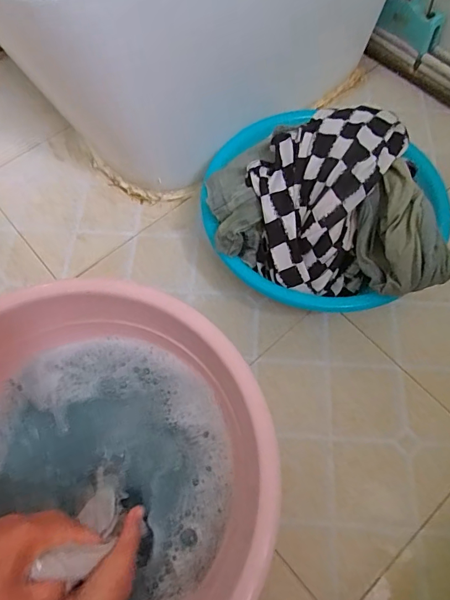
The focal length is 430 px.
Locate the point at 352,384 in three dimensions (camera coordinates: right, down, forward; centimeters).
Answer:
(18.3, 12.1, 61.5)

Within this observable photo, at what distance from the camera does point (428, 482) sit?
0.567 metres

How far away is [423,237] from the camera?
1.627 feet

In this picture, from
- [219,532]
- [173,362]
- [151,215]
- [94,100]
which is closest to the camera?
[219,532]

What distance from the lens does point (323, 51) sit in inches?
29.14

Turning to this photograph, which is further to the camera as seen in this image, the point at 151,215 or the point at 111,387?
the point at 151,215

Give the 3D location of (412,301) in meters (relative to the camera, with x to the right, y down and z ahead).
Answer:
(0.295, 0.003, 0.674)

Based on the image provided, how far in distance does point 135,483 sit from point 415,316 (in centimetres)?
47.1

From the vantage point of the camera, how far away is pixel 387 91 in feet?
2.838

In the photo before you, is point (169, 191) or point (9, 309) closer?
point (9, 309)

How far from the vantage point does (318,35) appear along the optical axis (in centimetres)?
69.3

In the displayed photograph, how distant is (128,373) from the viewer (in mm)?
550

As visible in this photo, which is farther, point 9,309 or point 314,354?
point 314,354

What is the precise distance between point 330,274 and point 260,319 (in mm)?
147

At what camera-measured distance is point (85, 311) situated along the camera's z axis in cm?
51.9

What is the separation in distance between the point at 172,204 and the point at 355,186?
35.7 centimetres

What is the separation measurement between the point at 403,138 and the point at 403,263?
0.167m

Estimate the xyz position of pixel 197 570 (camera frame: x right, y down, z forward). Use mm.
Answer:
(-30, 292, 462)

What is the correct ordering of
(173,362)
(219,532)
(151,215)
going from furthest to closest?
(151,215)
(173,362)
(219,532)

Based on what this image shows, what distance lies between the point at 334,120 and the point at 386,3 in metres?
0.467

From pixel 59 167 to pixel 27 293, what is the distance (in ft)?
1.330

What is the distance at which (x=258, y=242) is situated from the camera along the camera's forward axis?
0.578 metres

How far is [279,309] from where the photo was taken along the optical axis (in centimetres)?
67.6
